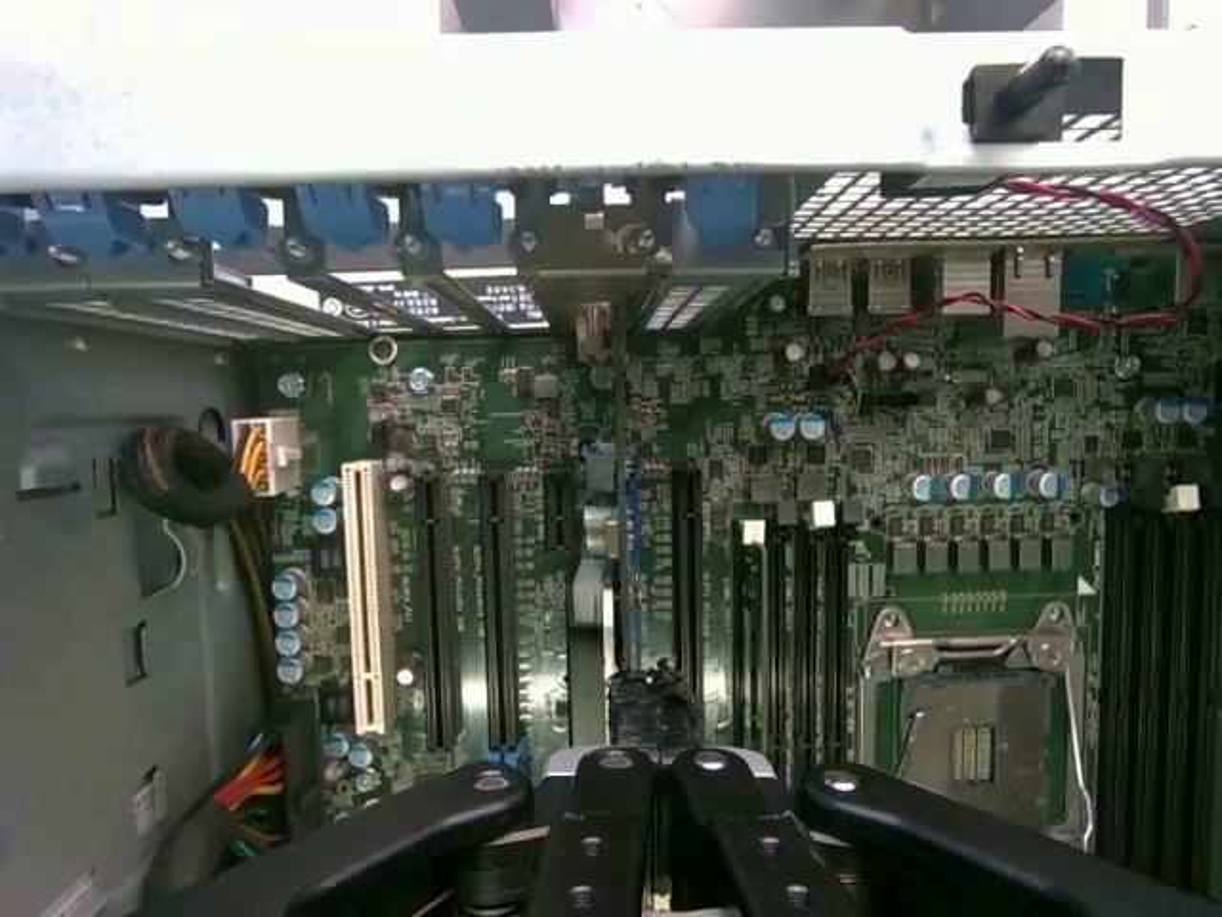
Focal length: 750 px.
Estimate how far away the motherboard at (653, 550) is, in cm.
24.5
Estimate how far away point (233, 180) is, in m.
0.092
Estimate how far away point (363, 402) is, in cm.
24.0
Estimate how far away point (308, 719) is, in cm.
24.0
